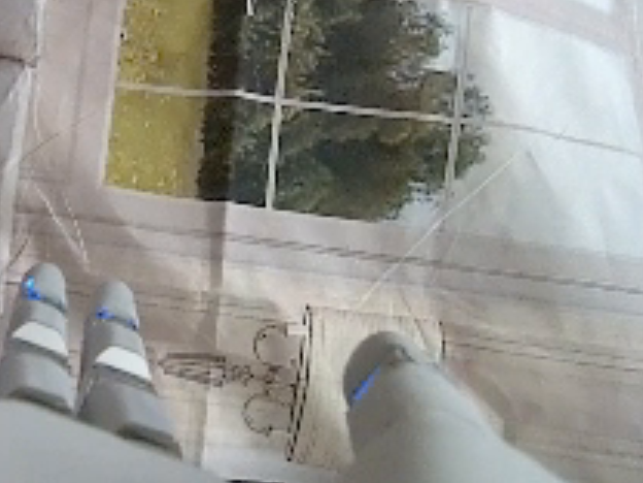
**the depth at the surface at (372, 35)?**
Depth: 55.0 cm.

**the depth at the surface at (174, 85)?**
Depth: 50.9 cm.

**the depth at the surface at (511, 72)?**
Depth: 58.4 cm.

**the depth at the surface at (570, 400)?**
Depth: 58.8 cm.

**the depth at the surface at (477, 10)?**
Depth: 57.5 cm.

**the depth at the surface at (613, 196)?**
Depth: 61.5 cm.

